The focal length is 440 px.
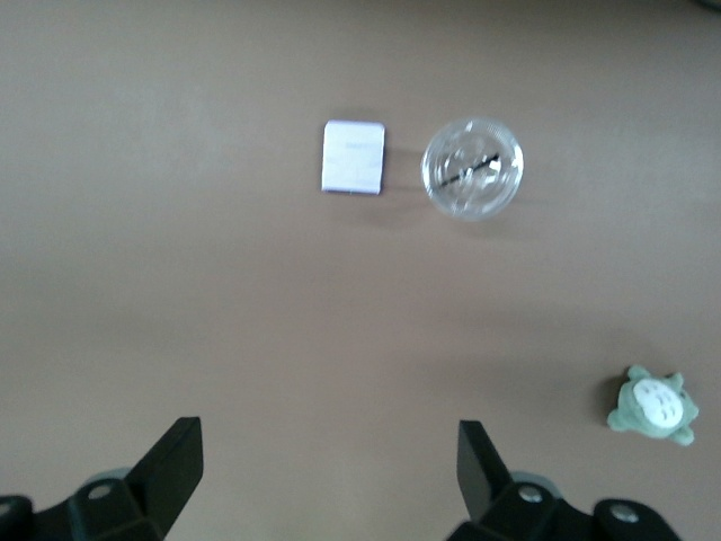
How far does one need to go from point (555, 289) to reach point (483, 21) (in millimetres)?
356

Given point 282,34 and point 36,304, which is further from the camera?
point 36,304

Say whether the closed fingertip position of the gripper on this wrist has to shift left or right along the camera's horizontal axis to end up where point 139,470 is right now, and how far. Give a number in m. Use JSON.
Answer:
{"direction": "left", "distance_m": 0.049}

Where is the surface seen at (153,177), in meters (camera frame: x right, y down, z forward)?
(-0.277, -0.125, 0.572)

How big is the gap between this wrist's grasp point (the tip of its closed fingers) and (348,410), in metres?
0.477

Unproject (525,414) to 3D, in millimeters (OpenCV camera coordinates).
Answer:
(231, 202, 618)

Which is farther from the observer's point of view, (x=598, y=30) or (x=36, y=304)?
(x=36, y=304)

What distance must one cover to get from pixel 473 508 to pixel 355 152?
47.6 cm

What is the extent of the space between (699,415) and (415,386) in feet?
1.335

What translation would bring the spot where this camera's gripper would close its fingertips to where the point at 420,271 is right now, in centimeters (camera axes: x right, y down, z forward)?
(8.8, -6.1, 42.4)

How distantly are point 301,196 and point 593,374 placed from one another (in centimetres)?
47.2

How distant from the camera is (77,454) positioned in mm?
638

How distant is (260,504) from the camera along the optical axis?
25.49 inches

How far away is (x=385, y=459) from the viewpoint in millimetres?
632

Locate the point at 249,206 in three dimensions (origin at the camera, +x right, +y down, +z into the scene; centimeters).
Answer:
(-15.1, -8.7, 57.7)

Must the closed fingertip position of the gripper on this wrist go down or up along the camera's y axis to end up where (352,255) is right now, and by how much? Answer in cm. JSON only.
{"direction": "up", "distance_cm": 8.2}

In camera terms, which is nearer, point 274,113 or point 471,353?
point 274,113

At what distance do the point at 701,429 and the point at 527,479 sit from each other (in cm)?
25.5

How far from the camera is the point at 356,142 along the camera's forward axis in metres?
0.547

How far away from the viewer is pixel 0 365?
0.616 metres

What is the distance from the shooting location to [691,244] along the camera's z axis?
577mm

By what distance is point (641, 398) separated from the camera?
0.557 m

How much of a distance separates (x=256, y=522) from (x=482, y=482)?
2.143ft

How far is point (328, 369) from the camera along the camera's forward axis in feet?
2.005

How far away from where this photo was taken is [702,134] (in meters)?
0.554
